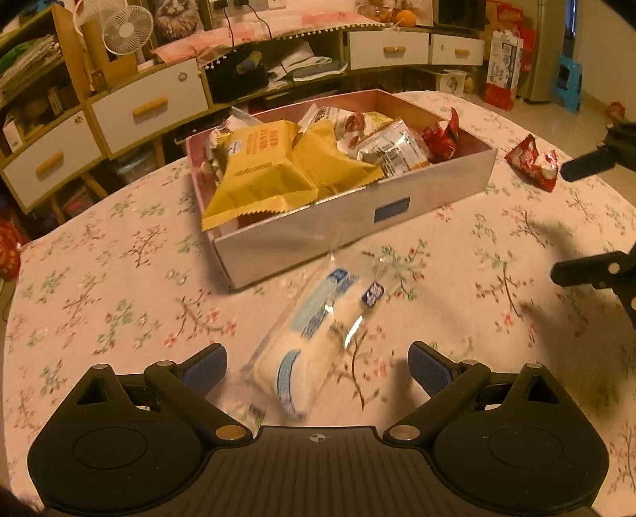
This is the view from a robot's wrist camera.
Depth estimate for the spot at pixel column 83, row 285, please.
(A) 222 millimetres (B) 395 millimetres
(A)
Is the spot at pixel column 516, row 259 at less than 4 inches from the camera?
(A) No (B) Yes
(A)
